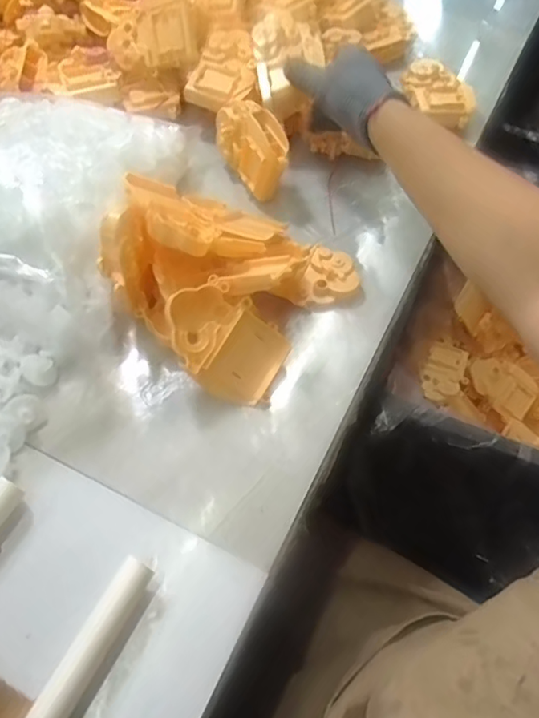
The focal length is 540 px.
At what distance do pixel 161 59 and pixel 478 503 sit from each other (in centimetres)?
57.2

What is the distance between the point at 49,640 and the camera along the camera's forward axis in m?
0.332

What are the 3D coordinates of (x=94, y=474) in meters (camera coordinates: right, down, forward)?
(-0.126, 0.083, 0.391)

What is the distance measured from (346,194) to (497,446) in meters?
0.290

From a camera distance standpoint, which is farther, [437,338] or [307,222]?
[437,338]

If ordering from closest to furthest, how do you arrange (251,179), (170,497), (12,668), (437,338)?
1. (12,668)
2. (170,497)
3. (251,179)
4. (437,338)

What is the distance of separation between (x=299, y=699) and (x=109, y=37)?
67.4 cm

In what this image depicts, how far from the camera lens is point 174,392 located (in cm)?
42.2

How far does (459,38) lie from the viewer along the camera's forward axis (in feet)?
3.472

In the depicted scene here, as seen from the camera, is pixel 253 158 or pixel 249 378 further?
pixel 253 158

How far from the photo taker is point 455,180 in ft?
1.301

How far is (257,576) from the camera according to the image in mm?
356

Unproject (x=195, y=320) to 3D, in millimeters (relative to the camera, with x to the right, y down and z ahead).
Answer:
(-58, -30, 424)

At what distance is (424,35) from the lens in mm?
1090

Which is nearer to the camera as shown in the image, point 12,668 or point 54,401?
point 12,668

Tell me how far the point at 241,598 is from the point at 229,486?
0.244 ft

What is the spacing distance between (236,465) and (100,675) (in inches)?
5.98

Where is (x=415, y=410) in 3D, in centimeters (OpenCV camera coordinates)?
(13.7, 4.9, 51.0)

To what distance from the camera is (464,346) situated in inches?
28.79

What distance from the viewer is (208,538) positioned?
0.368m

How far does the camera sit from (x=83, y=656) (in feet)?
0.975

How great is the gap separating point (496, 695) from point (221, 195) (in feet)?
1.571

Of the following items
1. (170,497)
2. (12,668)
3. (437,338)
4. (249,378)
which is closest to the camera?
(12,668)
